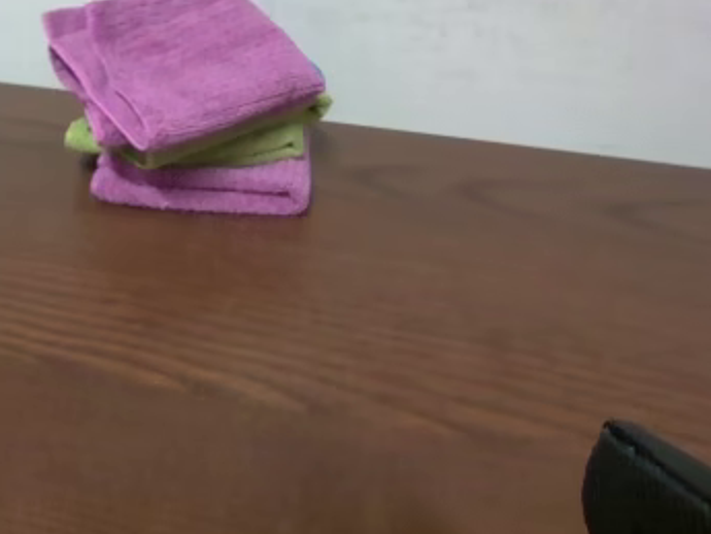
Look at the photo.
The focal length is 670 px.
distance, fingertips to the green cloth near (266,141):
403mm
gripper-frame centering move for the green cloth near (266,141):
8mm left, 97mm down
